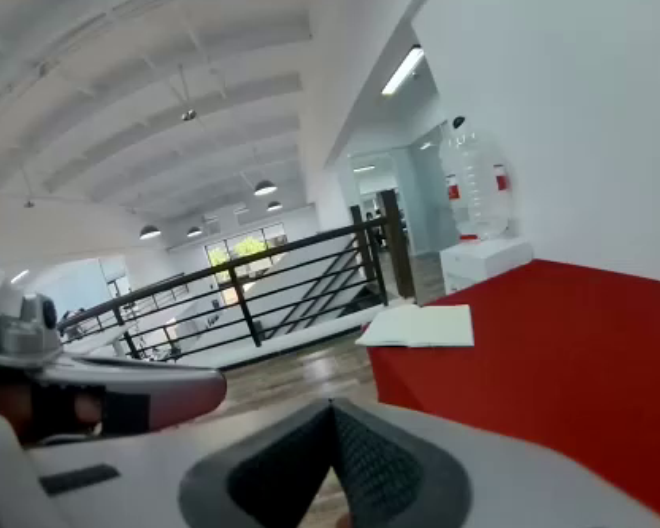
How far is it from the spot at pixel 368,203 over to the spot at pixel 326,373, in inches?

162.3

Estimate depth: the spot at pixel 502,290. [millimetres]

669

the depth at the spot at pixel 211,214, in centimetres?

594.3

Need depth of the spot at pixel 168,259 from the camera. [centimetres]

598.2

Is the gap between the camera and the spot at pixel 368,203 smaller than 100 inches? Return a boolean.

False

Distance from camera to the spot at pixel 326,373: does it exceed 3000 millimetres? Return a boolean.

False

